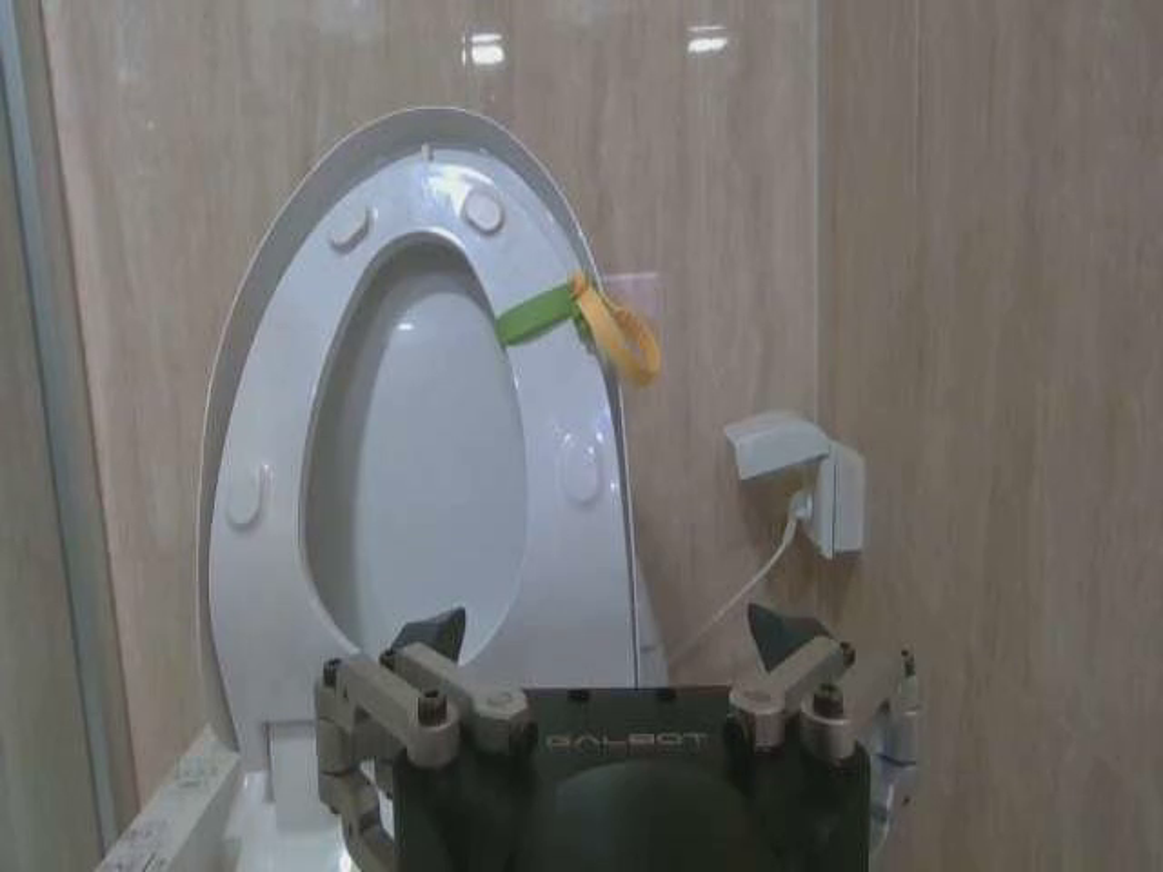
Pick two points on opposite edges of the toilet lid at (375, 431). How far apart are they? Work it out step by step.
Actual span ≈ 38.3 cm
Edge pixels: (204, 447), (618, 410)
Span in the image = √((618 − 204)² + (447 − 410)²) = 416 px
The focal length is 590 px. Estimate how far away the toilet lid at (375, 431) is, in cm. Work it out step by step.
Distance from the camera = focal length × actual span ÷ span in the image = 590 × 38.3 ÷ 416 = 54.3 cm
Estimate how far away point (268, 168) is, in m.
0.853
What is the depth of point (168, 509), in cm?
89.0
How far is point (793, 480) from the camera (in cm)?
84.9
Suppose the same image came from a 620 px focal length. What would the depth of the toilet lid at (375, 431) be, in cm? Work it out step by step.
Distance from the camera = focal length × actual span ÷ span in the image = 620 × 38.3 ÷ 416 = 57.1 cm
